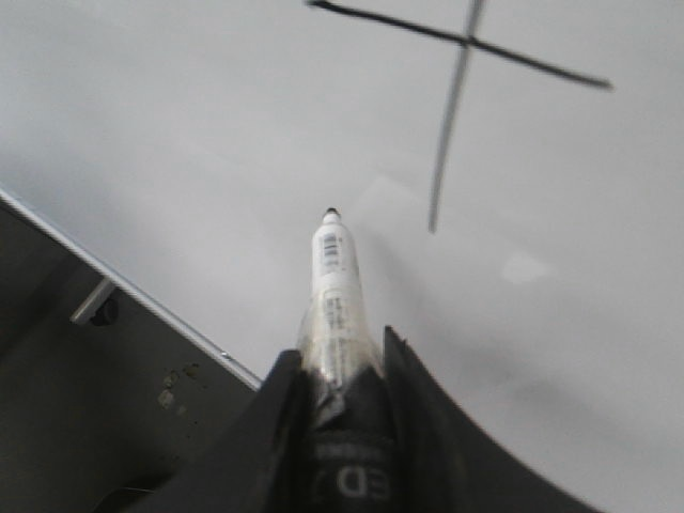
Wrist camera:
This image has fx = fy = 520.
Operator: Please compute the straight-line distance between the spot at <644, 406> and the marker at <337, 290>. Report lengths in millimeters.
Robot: 159
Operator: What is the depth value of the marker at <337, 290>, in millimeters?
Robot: 141
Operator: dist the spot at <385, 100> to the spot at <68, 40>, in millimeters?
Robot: 225
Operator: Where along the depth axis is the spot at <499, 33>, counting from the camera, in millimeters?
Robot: 181
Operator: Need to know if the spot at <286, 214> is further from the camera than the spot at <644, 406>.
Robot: yes
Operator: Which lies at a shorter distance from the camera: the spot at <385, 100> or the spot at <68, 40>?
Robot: spot at <385, 100>
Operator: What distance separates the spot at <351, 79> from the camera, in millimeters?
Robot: 225
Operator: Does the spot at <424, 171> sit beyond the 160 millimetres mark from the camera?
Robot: yes
